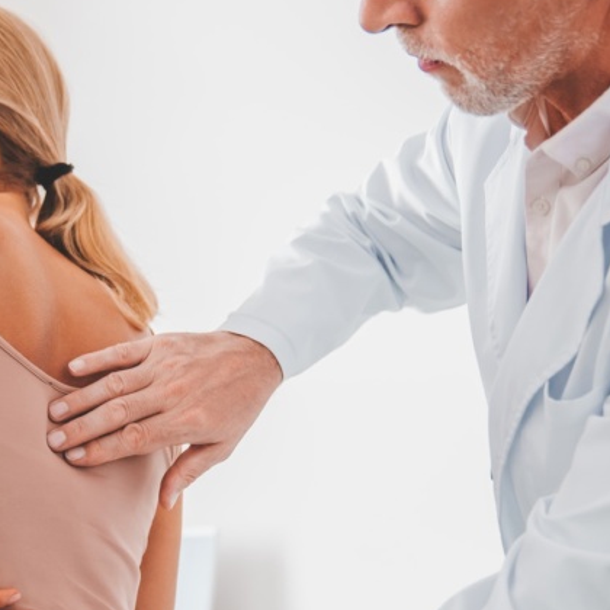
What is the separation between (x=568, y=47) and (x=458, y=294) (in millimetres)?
518

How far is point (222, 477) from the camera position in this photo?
114 inches

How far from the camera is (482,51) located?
114cm

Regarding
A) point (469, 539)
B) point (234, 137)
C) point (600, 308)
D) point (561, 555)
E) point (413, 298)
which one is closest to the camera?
point (561, 555)

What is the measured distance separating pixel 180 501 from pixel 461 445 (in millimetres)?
1372

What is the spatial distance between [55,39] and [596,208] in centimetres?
247

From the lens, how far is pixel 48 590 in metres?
0.99

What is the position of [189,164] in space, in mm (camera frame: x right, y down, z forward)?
(-261, -315, 3080)

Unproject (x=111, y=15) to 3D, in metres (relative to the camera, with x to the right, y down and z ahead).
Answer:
(-0.47, -0.69, 3.28)

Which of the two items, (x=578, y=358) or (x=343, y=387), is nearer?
(x=578, y=358)

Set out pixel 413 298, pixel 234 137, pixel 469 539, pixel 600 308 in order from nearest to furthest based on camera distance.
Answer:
1. pixel 600 308
2. pixel 413 298
3. pixel 469 539
4. pixel 234 137

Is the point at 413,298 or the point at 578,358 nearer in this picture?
the point at 578,358

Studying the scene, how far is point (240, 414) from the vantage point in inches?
50.3

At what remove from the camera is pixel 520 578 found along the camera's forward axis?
37.3 inches

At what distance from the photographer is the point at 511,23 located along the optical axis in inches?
44.5

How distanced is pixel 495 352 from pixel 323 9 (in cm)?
181

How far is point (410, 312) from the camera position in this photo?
2.74 m

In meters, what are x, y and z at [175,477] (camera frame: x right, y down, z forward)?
(-0.11, 0.15, 1.18)

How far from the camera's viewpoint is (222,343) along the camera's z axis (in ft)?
4.33

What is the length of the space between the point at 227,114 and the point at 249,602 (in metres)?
1.07

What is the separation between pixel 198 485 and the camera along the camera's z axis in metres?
2.94

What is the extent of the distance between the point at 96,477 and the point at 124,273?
239mm

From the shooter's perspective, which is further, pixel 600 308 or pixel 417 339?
pixel 417 339
